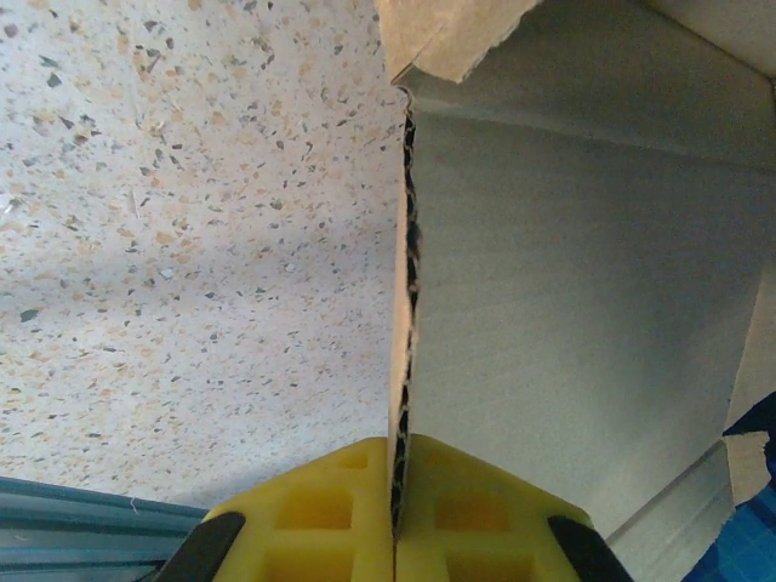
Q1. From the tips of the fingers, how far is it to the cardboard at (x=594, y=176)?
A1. 12.0 cm

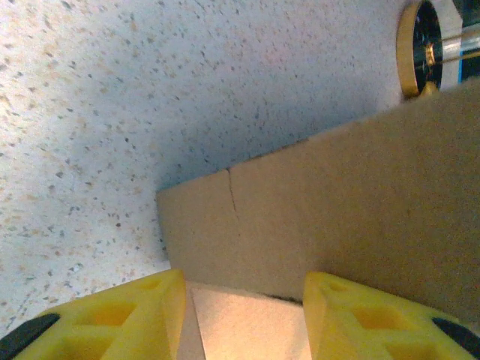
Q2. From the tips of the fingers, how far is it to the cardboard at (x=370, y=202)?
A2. 4.6 cm

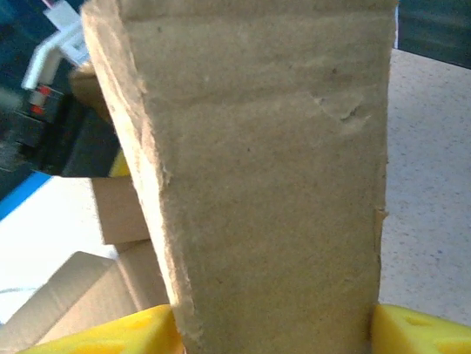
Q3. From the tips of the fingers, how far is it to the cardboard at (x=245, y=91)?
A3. 6.1 cm

